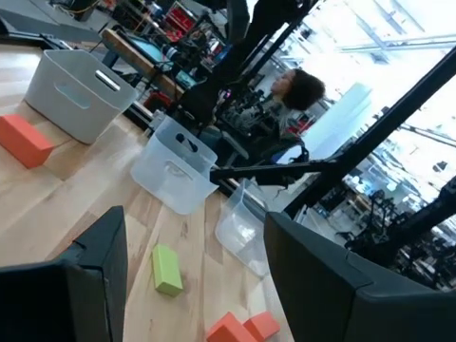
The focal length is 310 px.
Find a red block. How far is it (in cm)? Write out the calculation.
Position in the image: (21, 139)
Opposite edges: (10, 152), (33, 126)
Size in pixels = √((33 - 10)² + (152 - 126)²) = 35 px
Physical size ≈ 4.0 cm
Depth = focal length × physical size / size in pixels = 310 × 4.0 / 35 = 35.4 cm
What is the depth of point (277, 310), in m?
0.502
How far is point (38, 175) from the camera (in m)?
0.362
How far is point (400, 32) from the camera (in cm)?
347.1
